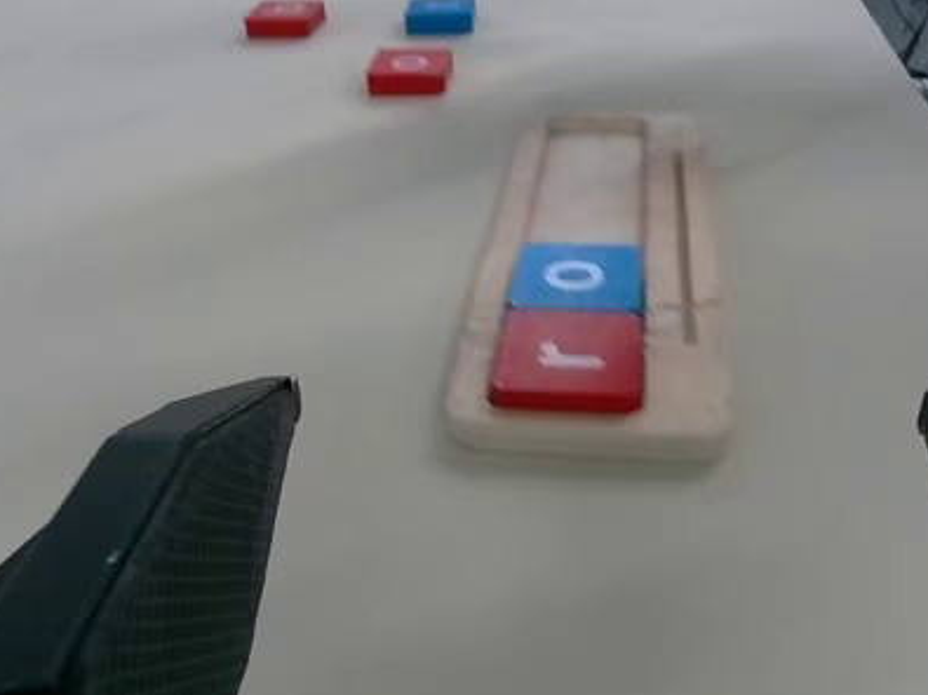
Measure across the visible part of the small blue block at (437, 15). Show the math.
Physical size ≈ 2.9 cm
Edges: (407, 15), (475, 15)
Apparent size = 475 - 407 = 68 px
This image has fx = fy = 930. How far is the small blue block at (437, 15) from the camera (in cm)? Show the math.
Depth = focal length · physical size / apparent size = 930 · 2.9 / 68 = 39.7 cm
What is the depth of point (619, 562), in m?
0.165
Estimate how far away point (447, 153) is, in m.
0.299
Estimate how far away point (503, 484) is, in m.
0.182
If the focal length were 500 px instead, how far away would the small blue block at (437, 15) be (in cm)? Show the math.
Depth = focal length · physical size / apparent size = 500 · 2.9 / 68 = 21.3 cm
